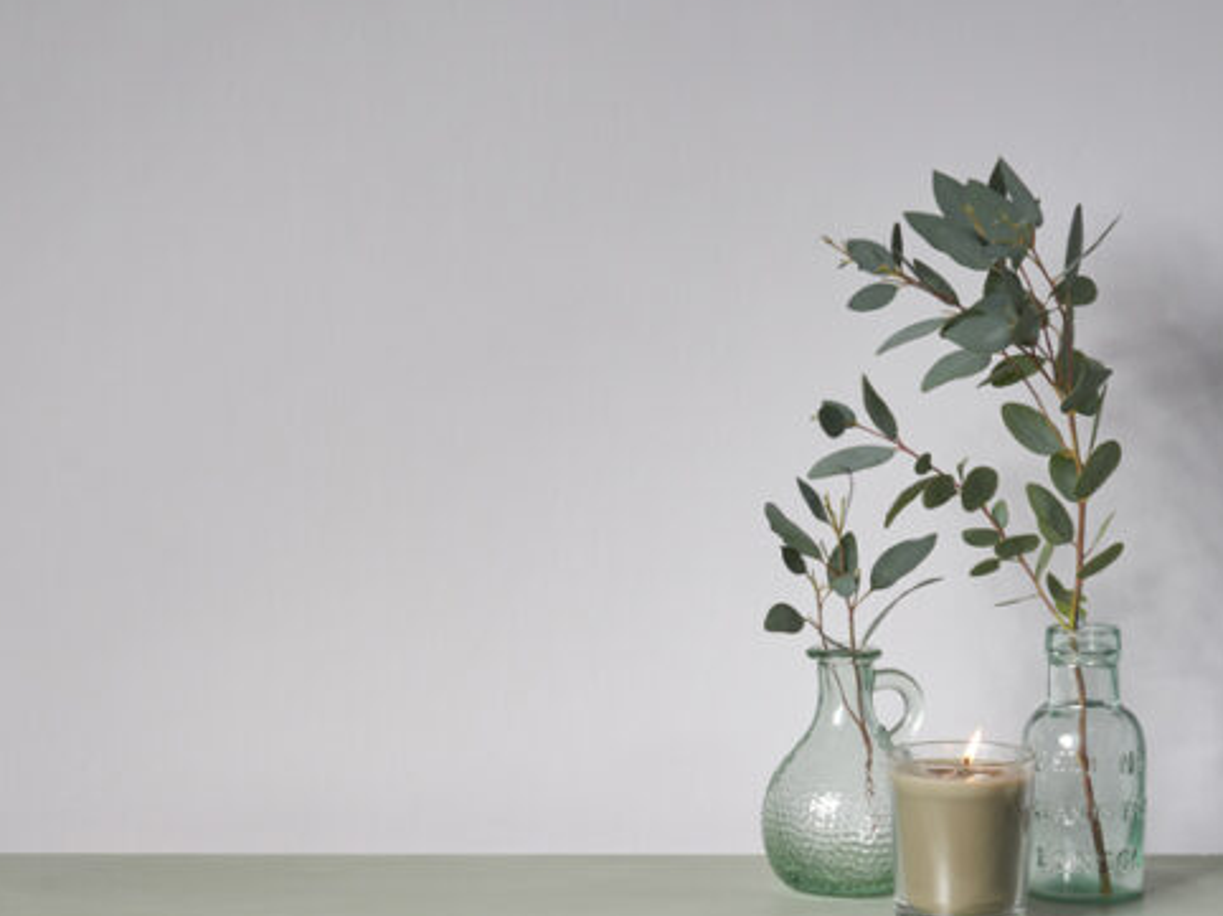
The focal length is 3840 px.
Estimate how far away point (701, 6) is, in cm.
217.9
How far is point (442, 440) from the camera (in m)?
2.211
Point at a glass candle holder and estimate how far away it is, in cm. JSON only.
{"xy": [962, 841], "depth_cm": 188.0}
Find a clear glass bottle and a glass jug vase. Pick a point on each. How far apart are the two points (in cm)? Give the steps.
Clear glass bottle: pixel (1087, 777), depth ~ 199.9 cm
Glass jug vase: pixel (841, 782), depth ~ 200.5 cm
Offset across the image ~ 12.8 cm
Depth offset = 200.5 - 199.9 = 0.6 cm
Total distance = sqrt(offset across the image**2 + depth offset**2) = sqrt(12.8**2 + 0.6**2) = 12.8 cm
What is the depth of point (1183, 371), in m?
2.207
